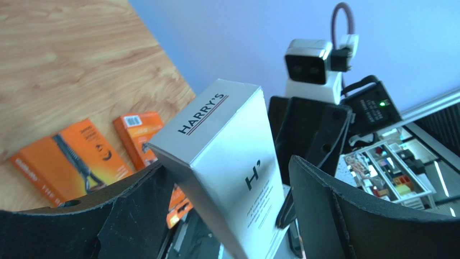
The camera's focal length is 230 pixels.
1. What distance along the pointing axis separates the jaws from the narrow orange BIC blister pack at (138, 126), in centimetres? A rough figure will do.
Around 18 centimetres forward.
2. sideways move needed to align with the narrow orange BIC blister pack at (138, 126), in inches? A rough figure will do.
Should be 7 inches to the left.
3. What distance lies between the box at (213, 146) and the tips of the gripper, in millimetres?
49 millimetres away.
